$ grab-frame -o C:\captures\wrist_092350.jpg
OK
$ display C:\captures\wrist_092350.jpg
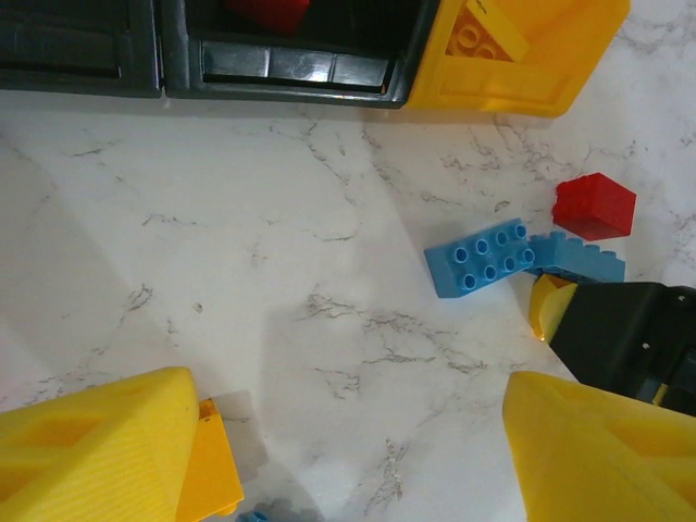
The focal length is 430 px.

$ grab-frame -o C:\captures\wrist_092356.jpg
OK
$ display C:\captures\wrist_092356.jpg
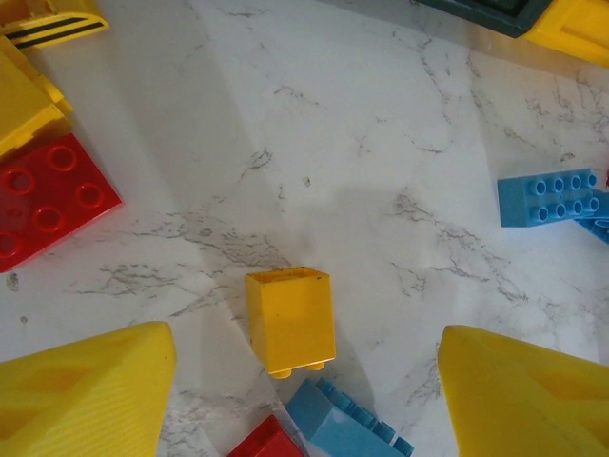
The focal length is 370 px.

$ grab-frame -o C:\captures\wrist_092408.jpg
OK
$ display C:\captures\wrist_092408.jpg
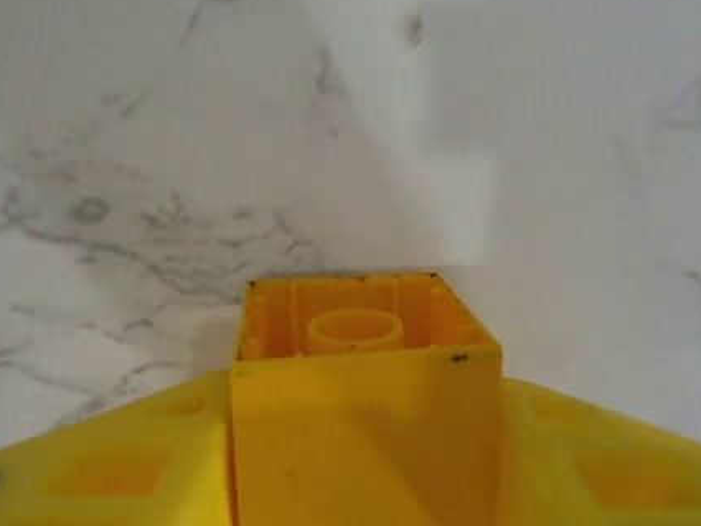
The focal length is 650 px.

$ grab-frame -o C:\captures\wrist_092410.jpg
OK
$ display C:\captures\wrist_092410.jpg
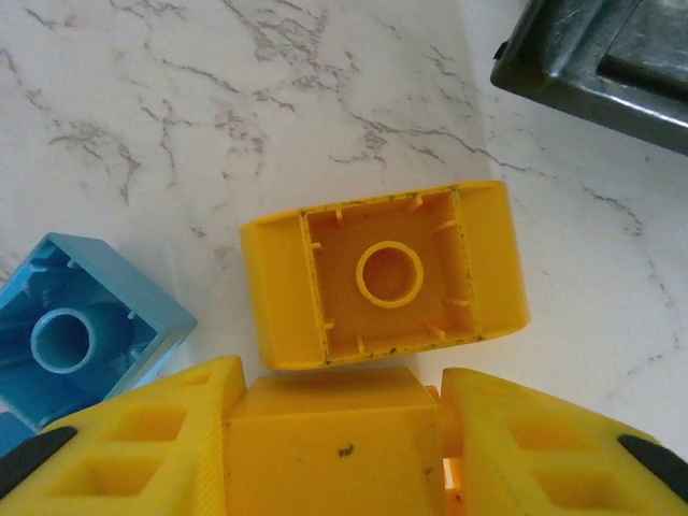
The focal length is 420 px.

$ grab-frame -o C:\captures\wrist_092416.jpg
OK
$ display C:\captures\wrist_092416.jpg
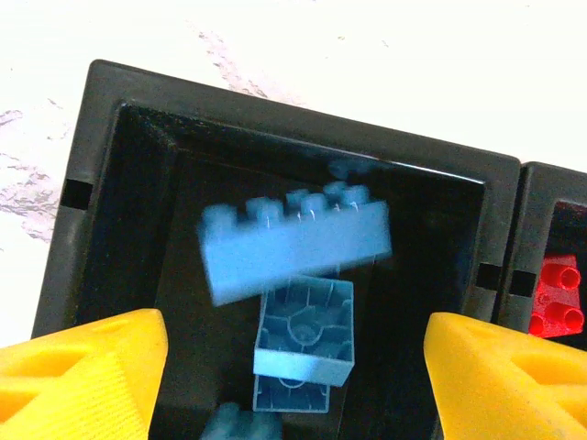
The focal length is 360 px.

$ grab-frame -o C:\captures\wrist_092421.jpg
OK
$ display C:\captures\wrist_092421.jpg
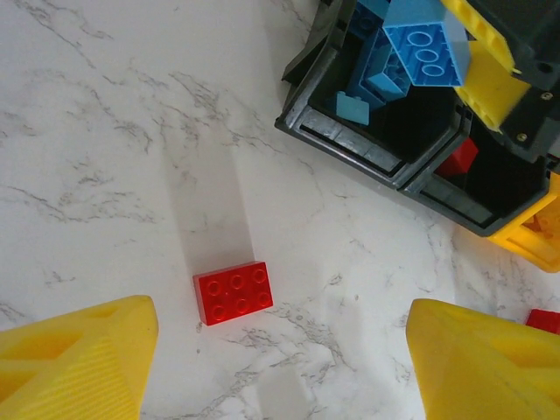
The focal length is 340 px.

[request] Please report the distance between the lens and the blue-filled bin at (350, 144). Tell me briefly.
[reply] Looks like 26.2 cm.
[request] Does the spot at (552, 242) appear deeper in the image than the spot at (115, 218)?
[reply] Yep.
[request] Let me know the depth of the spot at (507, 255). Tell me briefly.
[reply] Looks like 39.3 cm.
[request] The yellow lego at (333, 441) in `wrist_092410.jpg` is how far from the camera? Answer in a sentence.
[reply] It's roughly 7.1 cm from the lens.
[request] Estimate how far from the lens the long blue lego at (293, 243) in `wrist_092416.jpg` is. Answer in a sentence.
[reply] It's roughly 12.2 cm from the lens.
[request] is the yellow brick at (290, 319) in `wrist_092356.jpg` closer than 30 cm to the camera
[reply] Yep.
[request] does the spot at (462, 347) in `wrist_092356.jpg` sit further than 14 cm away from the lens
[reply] Nope.
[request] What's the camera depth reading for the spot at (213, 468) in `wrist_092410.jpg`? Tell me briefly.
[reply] 7.0 cm or so.
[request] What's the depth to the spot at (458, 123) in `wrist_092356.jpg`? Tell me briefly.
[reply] Somewhere near 22.9 cm.
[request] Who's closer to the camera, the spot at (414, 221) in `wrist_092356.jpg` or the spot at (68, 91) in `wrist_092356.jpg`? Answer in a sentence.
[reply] The spot at (68, 91) in `wrist_092356.jpg` is nearer the lens.
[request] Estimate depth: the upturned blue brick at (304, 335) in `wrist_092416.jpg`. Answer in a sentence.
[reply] It's 13.9 cm away.
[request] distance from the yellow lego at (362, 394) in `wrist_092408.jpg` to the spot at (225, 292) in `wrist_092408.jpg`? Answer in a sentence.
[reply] They're about 3.5 cm apart.
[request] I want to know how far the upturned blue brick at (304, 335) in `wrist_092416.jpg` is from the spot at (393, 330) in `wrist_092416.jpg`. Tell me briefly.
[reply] Approximately 3.5 cm.
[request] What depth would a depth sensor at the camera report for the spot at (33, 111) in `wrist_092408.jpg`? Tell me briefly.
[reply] 9.4 cm from the camera.
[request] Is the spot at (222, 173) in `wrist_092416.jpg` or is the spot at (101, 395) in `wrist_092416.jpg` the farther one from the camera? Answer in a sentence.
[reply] The spot at (222, 173) in `wrist_092416.jpg` lies farther out.
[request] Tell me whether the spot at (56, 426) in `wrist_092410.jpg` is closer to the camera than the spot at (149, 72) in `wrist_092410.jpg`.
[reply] Yep.
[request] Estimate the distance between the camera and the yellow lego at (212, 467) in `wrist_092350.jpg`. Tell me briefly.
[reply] 17.4 cm or so.
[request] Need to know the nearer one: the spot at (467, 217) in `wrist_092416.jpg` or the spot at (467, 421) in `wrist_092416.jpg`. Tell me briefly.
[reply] Should be the spot at (467, 421) in `wrist_092416.jpg`.
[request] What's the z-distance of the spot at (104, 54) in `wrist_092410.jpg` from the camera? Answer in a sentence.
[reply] That's 10.8 cm.
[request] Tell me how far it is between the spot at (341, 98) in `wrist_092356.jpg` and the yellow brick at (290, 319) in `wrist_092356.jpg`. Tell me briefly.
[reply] Around 11.9 cm, point to point.
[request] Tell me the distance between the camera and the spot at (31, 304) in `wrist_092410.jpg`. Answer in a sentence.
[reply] It's roughly 9.0 cm from the lens.
